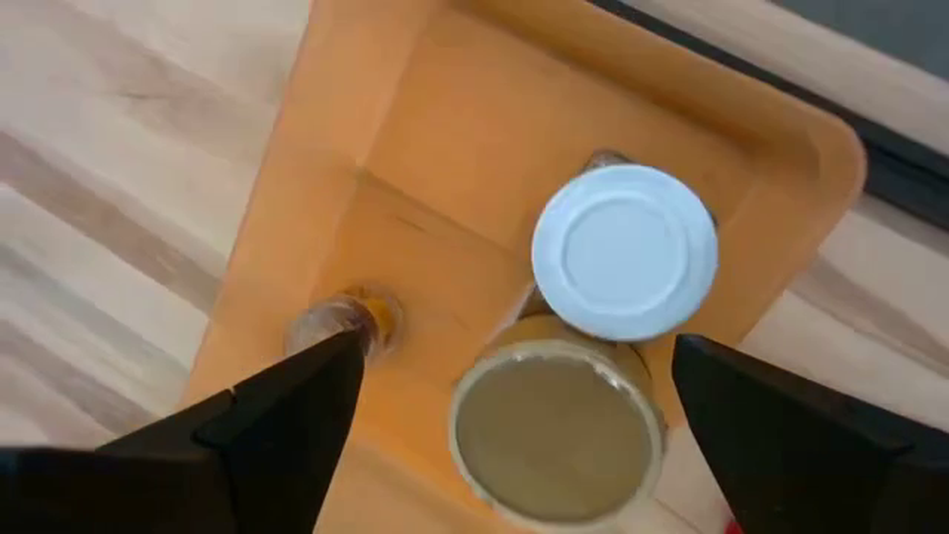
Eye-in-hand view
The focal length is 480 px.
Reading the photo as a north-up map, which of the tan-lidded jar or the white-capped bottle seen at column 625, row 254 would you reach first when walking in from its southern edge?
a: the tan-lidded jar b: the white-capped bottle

a

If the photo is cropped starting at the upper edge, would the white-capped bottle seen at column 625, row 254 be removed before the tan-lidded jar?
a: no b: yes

b

